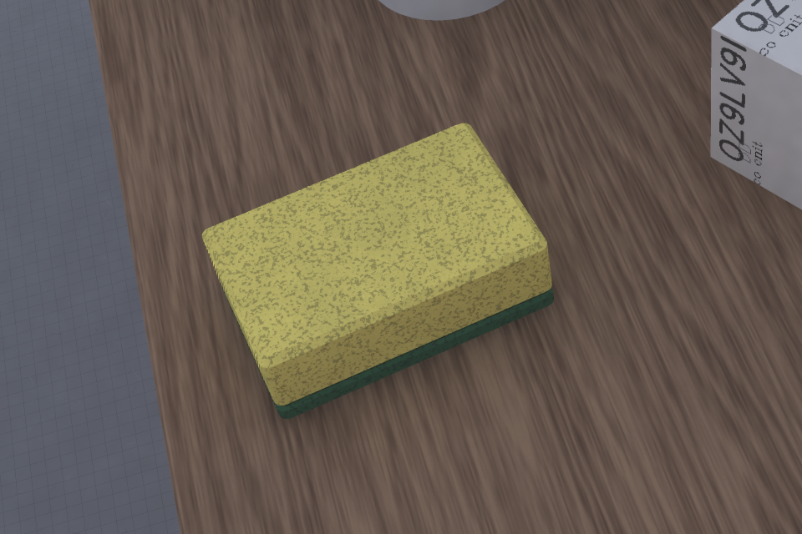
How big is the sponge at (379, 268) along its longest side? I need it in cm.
8.7 centimeters
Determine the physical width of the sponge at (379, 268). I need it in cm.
6.1 centimeters
